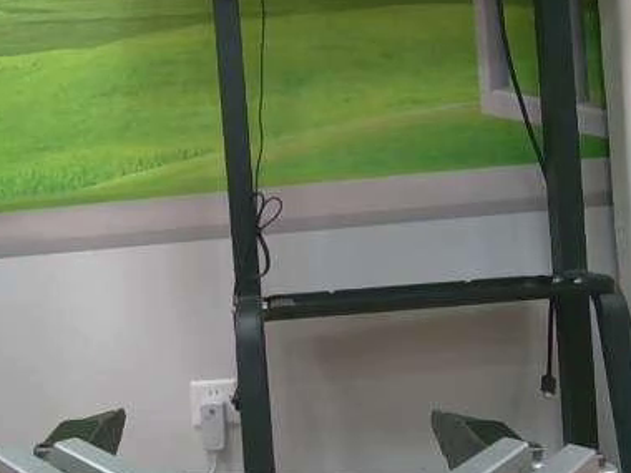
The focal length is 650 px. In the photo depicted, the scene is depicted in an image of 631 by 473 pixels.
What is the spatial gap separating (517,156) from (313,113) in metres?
0.37

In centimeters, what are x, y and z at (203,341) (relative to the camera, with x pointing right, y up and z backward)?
(-20.7, -19.3, -117.6)

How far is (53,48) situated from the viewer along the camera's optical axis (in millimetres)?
1174

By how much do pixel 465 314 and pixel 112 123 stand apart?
2.390 feet

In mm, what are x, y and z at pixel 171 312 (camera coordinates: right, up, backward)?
(-266, -141, -1175)

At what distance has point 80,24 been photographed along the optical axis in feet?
3.86

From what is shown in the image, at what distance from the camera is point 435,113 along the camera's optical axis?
3.928 feet

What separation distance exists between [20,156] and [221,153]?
0.38 metres

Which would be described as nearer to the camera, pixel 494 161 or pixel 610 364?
pixel 610 364

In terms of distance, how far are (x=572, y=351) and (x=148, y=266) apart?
73.8 centimetres

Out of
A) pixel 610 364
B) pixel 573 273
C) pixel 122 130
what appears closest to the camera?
pixel 610 364

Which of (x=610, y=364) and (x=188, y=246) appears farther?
(x=188, y=246)

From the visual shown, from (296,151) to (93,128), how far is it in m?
0.38

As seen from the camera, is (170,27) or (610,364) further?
(170,27)

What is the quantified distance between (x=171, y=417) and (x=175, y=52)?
2.205 feet

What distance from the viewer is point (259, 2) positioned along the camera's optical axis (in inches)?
46.74

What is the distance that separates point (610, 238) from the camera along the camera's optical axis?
1197 millimetres

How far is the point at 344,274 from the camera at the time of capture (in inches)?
46.84

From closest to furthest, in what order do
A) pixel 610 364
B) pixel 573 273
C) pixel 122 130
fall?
1. pixel 610 364
2. pixel 573 273
3. pixel 122 130

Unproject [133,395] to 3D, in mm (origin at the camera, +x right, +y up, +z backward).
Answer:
(-338, -296, -1167)

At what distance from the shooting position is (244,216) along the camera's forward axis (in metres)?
1.04

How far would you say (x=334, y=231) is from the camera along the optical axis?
46.80 inches

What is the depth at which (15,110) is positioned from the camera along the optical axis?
1.17 m
